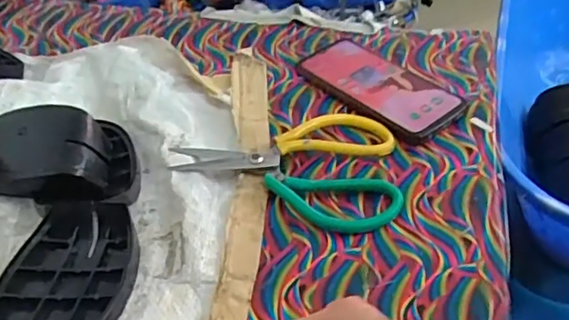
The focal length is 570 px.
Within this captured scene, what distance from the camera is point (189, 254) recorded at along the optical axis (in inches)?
16.19

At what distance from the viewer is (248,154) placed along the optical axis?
1.577ft

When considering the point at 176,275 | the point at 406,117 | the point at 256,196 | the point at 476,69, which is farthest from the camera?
the point at 476,69

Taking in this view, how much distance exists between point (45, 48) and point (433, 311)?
0.507m

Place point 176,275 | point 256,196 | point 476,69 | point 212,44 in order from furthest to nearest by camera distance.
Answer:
point 212,44, point 476,69, point 256,196, point 176,275

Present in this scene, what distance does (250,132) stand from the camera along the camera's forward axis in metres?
0.507

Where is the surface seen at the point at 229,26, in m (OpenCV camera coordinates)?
(-0.064, -0.154, 0.657)

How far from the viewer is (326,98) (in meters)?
0.557

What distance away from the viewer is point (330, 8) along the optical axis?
71.73 inches

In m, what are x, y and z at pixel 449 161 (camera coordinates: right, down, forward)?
(0.141, 0.002, 0.485)

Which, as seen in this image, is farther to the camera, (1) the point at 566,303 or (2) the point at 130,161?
(1) the point at 566,303

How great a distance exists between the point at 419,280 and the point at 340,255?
2.32 inches

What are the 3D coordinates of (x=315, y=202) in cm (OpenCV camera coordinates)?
(2.5, 3.5, 46.0)

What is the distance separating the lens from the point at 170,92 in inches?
21.12

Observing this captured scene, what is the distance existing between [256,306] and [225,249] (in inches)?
1.89

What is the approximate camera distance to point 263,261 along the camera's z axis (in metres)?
0.416

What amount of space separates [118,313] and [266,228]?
12.3 cm

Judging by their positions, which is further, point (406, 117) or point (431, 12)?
point (431, 12)

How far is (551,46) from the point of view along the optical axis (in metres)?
0.980

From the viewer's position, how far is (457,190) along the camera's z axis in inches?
18.08

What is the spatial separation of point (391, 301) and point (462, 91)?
0.821 ft

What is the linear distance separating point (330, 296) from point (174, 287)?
0.359 ft

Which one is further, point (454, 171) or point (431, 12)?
point (431, 12)
